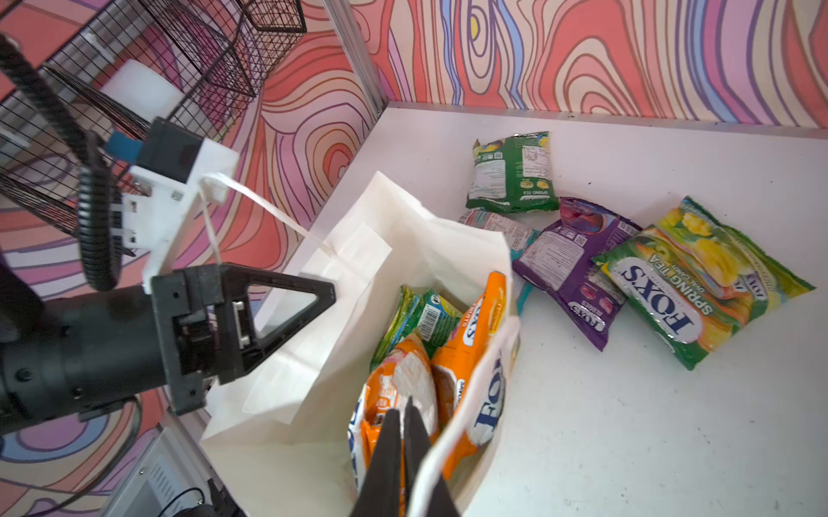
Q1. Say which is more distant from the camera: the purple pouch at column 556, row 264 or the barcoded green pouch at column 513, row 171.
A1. The barcoded green pouch

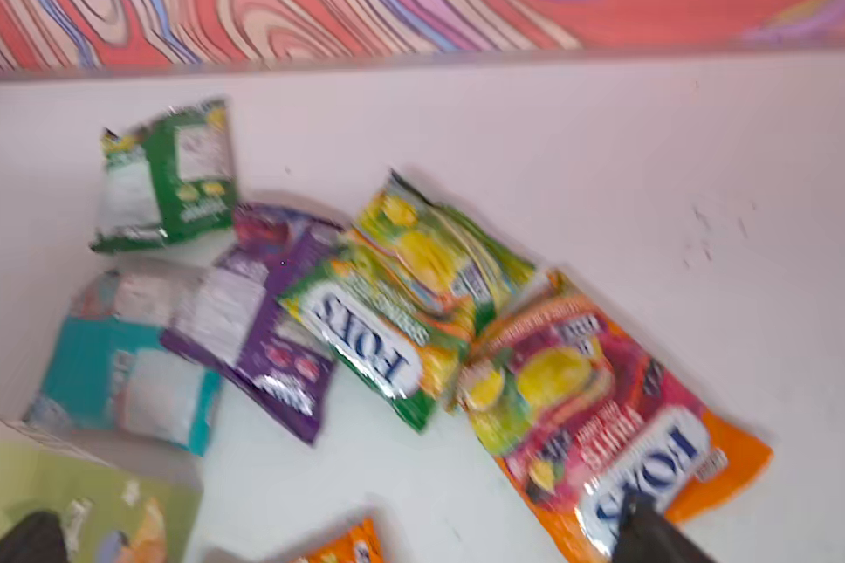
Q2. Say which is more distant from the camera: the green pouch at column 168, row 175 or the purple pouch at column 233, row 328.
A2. The green pouch

